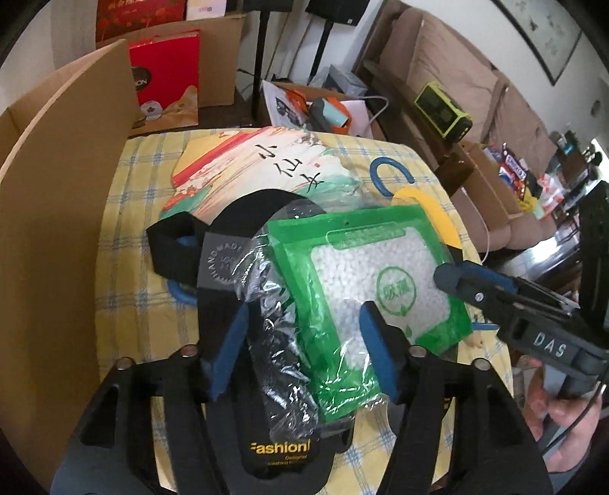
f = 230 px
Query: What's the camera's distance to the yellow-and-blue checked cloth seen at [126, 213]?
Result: 15.8 cm
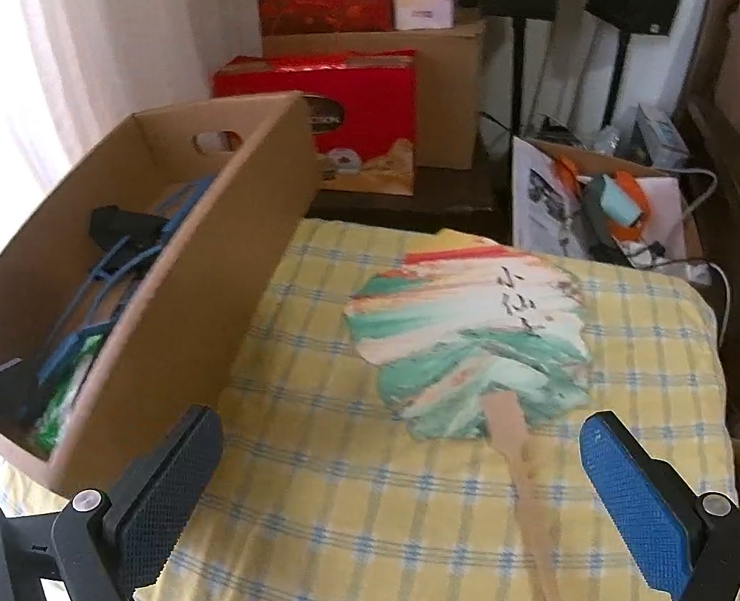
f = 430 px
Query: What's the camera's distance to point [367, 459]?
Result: 27.4 cm
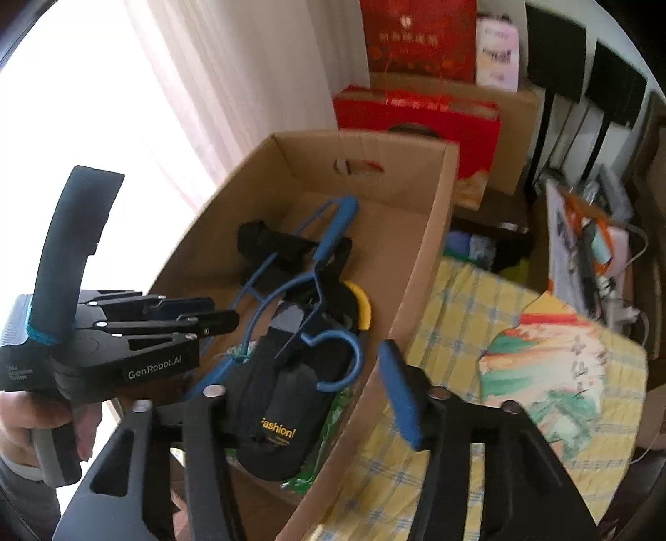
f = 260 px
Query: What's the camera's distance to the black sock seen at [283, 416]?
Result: 20.9 cm
